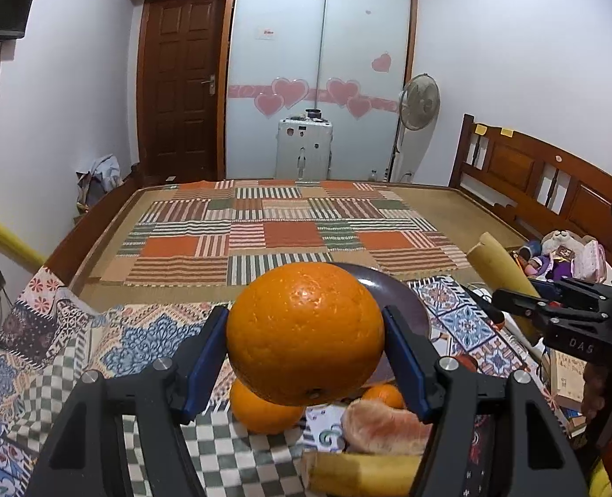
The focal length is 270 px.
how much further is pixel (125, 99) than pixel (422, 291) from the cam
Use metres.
1.48 m
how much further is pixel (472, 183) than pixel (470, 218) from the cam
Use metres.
0.27 m
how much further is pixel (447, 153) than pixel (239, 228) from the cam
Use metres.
0.77 m
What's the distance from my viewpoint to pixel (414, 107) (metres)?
1.52 m
